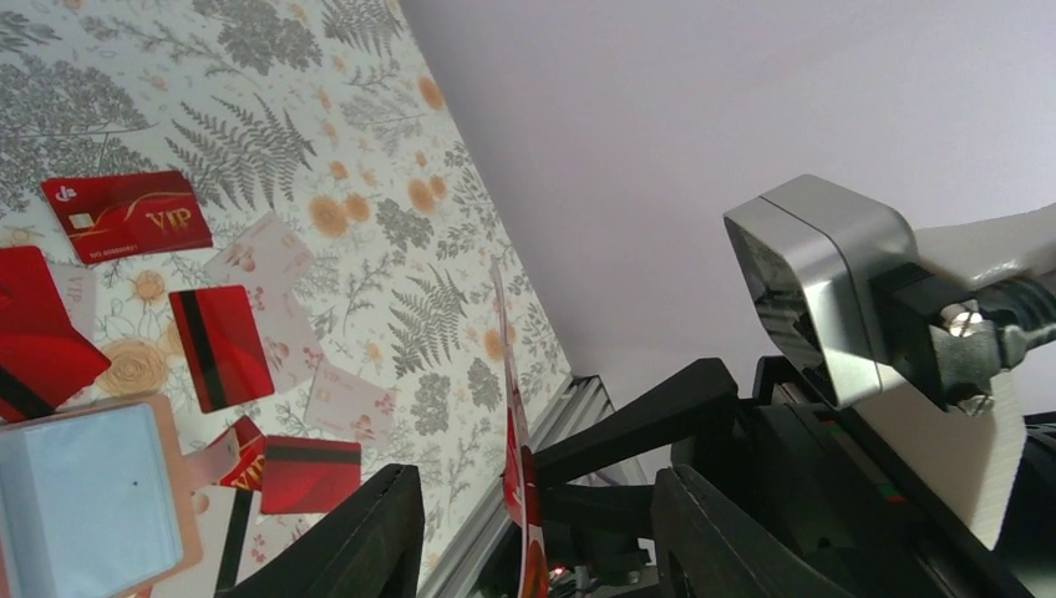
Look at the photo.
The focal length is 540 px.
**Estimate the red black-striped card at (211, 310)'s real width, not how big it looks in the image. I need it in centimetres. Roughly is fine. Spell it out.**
five centimetres

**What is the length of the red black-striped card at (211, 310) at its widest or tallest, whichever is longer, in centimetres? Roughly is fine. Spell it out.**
eight centimetres

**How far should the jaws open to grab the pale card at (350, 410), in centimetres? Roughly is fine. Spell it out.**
five centimetres

